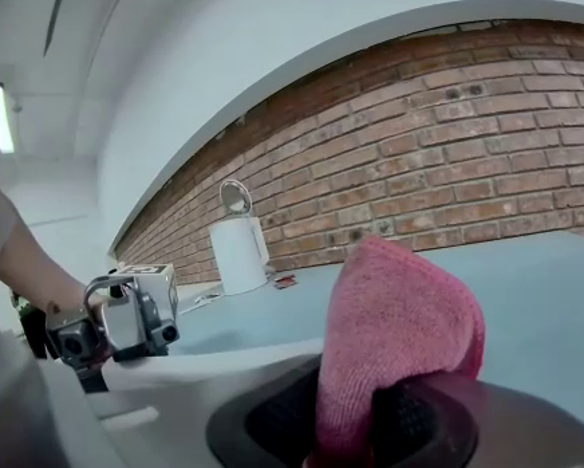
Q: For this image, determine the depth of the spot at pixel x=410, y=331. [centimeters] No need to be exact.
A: approximately 6 cm
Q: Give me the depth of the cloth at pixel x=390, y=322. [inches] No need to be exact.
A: approximately 3 in
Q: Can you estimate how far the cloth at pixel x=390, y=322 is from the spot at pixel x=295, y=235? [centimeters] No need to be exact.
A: approximately 67 cm
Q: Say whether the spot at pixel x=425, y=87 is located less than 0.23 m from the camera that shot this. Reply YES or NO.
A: NO
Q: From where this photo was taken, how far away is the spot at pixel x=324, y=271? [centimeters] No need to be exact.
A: approximately 58 cm
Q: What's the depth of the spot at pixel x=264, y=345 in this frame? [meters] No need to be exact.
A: approximately 0.24 m
